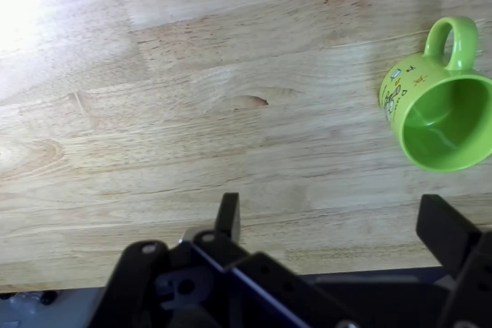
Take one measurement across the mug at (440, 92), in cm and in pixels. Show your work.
True size ≈ 11.4 cm
Opposite edges: (422, 52), (473, 164)
Size in the image = √((473 - 422)² + (164 - 52)²) = 123 px
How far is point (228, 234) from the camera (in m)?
0.126
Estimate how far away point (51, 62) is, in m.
0.380
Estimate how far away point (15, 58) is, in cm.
38.2
